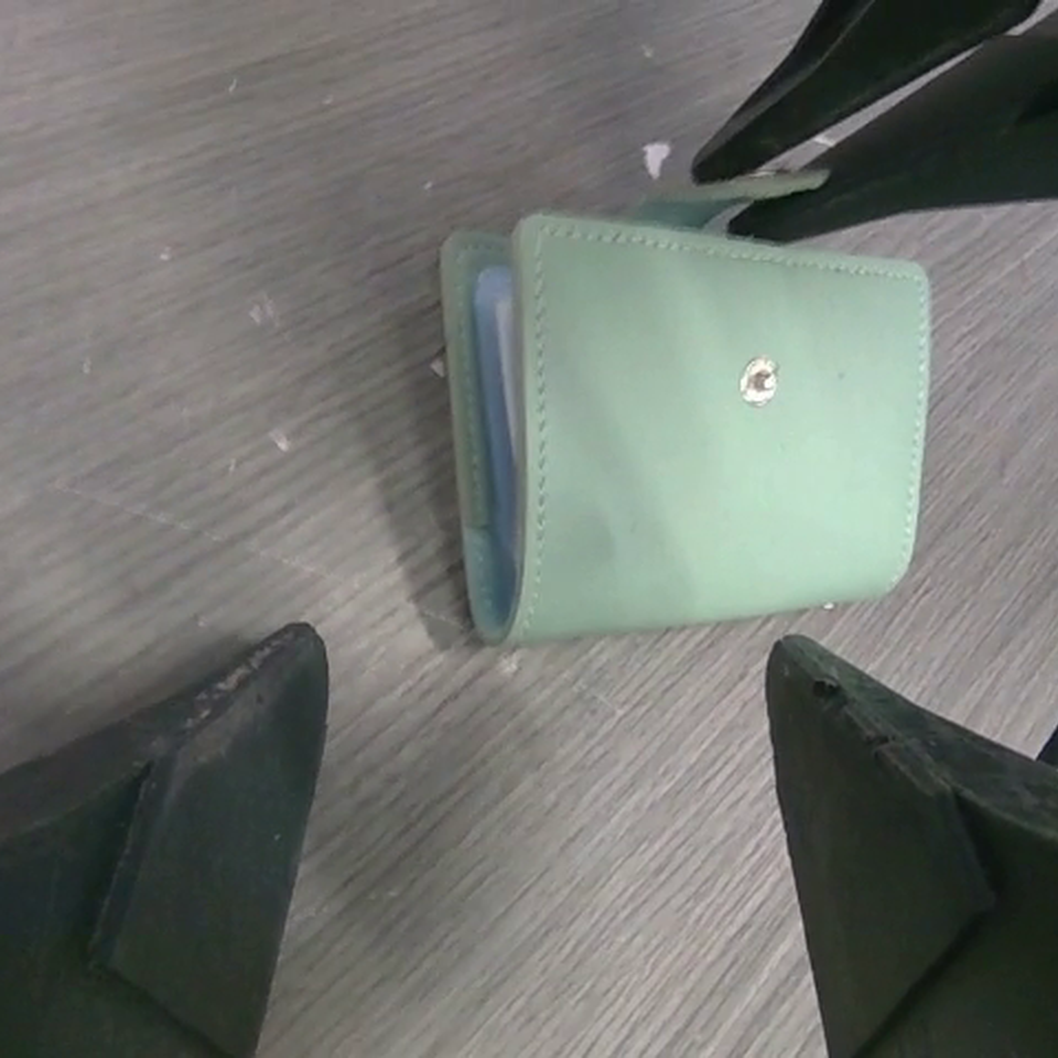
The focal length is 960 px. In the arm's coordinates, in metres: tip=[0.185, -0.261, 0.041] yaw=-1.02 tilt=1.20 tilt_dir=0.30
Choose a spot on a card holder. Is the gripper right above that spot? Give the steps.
Card holder: at (699, 494)
Where the gripper would land: (460, 666)
Error right in the image ≈ 0.032 m
Error up in the image ≈ 0.031 m
Image right, in the arm's axes = (cos(yaw), sin(yaw)) = (cos(-1.02), sin(-1.02)) = (0.523, -0.852)
Image up, in the arm's axes = (-sin(yaw), cos(yaw)) = (0.852, 0.523)
Move = error right × image right + error up × image up = 0.032 × (0.523, -0.852) + 0.031 × (0.852, 0.523) = (0.043, -0.011) m
New position = tip + move = (0.185, -0.261) + (0.043, -0.011) = (0.228, -0.272) m
Distance to move = √(0.043² + (-0.011)²) = 0.044 m
Lined up (within 0.02 m)? 0.044 ≥ 0.02, so no
